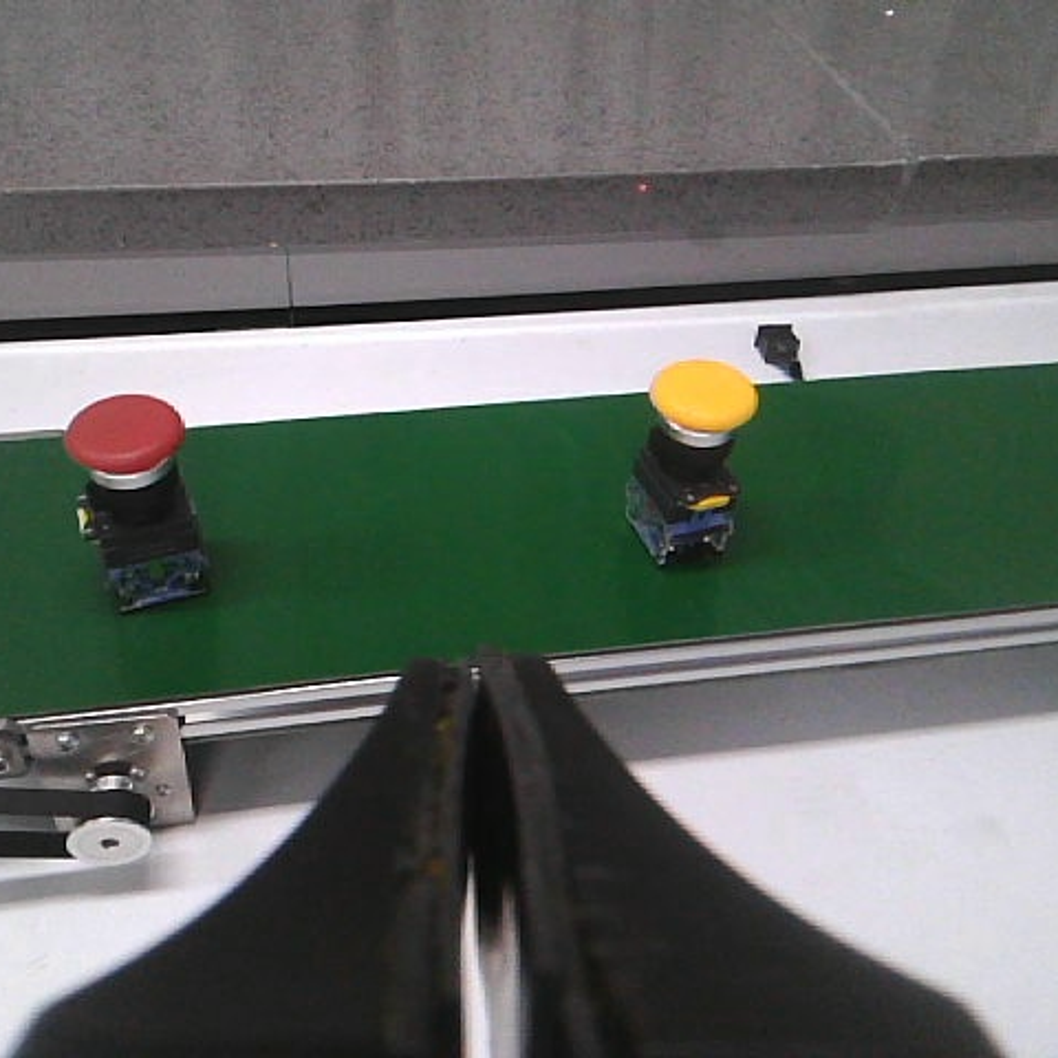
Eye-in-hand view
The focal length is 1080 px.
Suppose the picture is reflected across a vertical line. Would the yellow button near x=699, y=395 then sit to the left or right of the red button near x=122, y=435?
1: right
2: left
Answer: 2
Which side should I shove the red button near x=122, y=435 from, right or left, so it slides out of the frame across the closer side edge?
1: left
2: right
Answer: 2
